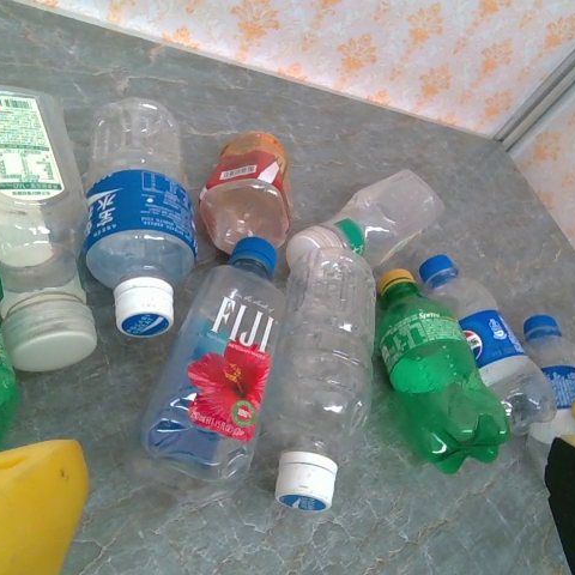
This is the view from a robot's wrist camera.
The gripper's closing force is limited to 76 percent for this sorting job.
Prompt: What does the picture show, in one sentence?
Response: It shows an assortment of plastic drink bottles lying on a grey surface in front of a floral-patterned wall, with part of a gripper in view.

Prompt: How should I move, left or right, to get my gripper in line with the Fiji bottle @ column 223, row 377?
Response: left

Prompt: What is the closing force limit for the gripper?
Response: The gripper's closing force is limited to 76 percent.

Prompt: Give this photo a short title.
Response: Plastic bottles on a grey surface

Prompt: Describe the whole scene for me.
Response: A number of plastic bottles lie on a grey, marble-patterned surface, some clear and some green, with labels and caps in various colours. Behind them is a pale wall covering with an orange floral pattern. A yellow gripper finger shows at the lower left, and something dark is at the right edge.

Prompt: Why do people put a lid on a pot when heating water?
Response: A lid keeps the heat in, so the water boils faster.

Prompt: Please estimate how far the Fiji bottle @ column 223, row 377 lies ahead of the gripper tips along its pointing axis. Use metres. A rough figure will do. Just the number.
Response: 0.12

